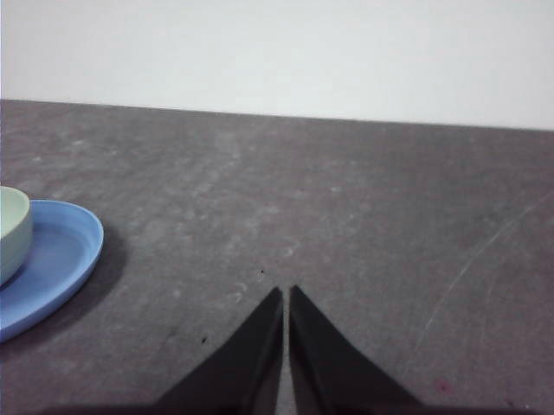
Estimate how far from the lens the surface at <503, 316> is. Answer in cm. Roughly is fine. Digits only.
30

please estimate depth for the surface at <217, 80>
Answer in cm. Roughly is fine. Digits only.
72

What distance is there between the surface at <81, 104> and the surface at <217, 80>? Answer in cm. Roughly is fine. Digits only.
30

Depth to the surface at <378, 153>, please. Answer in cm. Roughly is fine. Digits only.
58

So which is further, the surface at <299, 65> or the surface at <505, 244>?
surface at <299, 65>

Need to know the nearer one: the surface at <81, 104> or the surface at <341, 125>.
surface at <341, 125>

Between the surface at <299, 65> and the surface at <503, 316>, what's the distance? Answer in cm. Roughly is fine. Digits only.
53

